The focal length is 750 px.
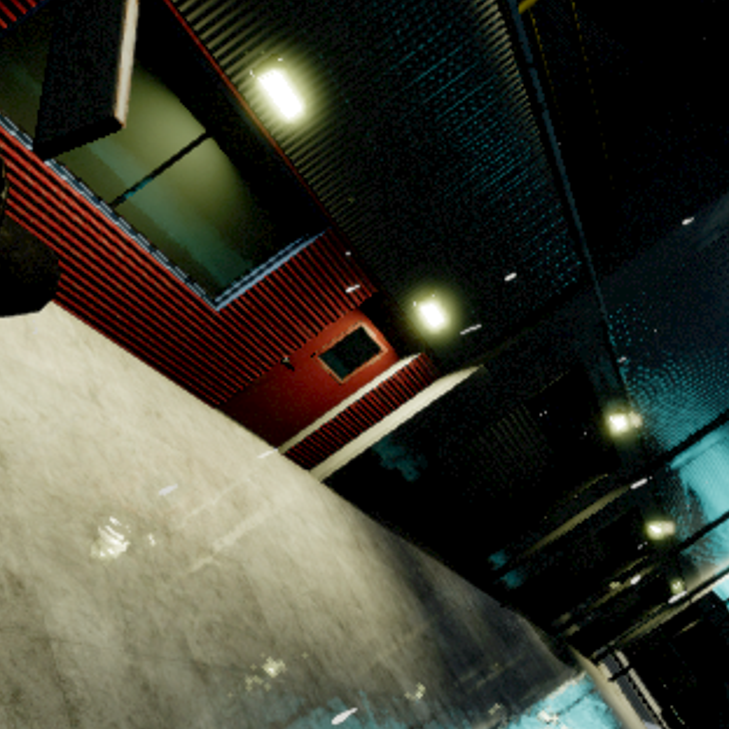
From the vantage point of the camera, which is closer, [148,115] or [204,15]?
[204,15]

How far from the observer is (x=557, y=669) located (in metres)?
19.4

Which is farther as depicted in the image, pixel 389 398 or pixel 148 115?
pixel 389 398

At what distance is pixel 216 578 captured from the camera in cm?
628

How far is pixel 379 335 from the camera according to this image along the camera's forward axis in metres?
9.91

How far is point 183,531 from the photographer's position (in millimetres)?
6379

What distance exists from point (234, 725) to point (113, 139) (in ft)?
15.8

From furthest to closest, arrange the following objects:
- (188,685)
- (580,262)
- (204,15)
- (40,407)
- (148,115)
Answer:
(580,262) → (148,115) → (204,15) → (40,407) → (188,685)

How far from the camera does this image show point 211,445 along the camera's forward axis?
327 inches

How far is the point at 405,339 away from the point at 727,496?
16.3 m

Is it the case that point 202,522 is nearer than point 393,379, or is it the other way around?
point 202,522

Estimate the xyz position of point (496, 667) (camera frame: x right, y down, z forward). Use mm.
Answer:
(2458, 5619, 13070)

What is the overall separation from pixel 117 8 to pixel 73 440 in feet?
16.7

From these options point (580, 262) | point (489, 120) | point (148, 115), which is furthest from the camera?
point (580, 262)

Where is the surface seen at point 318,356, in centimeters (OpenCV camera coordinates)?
(-51, -6, 975)

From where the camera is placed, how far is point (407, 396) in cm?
1089

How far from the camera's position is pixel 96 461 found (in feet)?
19.7

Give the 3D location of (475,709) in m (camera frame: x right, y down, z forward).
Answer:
(1.60, 4.97, 10.11)

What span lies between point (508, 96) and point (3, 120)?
458 cm

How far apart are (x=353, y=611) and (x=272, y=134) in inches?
202

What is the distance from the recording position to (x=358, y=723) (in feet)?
21.7

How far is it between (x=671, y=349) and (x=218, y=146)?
9352 mm

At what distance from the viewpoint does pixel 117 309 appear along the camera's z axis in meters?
7.91
